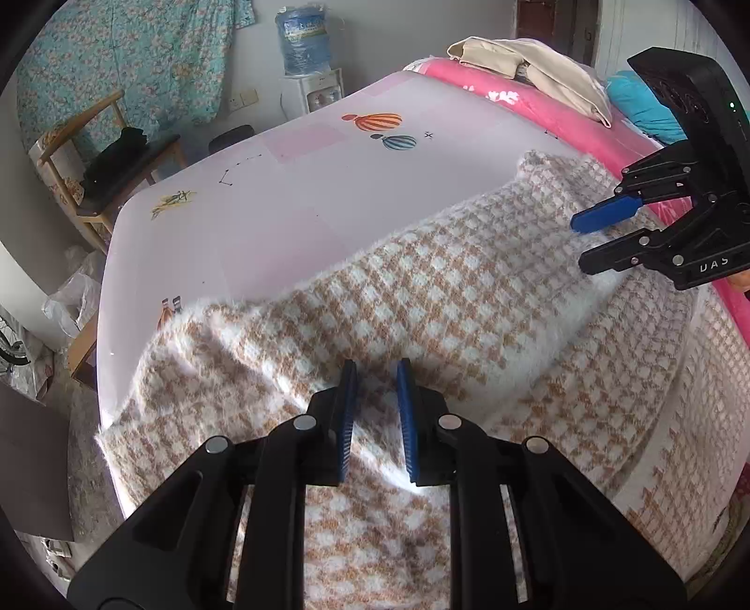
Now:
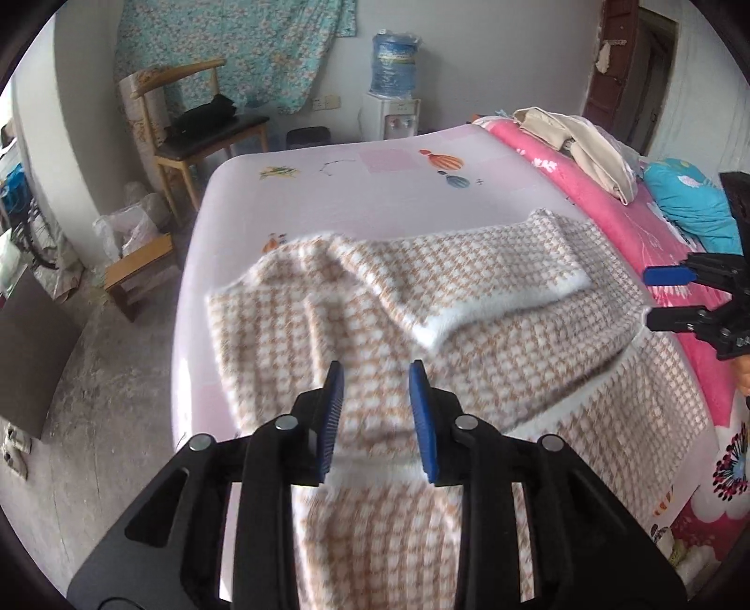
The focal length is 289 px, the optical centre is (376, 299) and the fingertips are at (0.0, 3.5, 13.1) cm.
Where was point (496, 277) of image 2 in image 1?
[503, 311]
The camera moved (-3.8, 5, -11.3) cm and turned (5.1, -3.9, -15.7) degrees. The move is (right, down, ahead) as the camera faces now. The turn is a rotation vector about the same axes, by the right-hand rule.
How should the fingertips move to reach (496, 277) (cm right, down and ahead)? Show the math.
Same point in image 1: (503, 311)
Lens distortion: small
Without the rotation = (503, 311) rotated by (-5.1, 3.9, 15.7) degrees = (517, 376)
Parallax in y = 376 − 277 = 99 px
Pixels from centre = 376 − 299 = 77 px
Depth = (focal length × move down − pixels from centre × move ahead) / parallax = (289 × 5 − 77 × (-11.3)) / 99 = (1445 − (-870.1)) / 99 = 2315.1 / 99 = 23.4 cm
Right of the camera ≈ 10.3 cm
Down from the camera ≈ -2.0 cm
Offset = (right, down, depth) − fingertips = (10.3, -2.0, 23.4) − (0.0, 3.5, 13.1) = (10.3, -5.5, 10.3) cm
Is that point where the fingertips would close? no
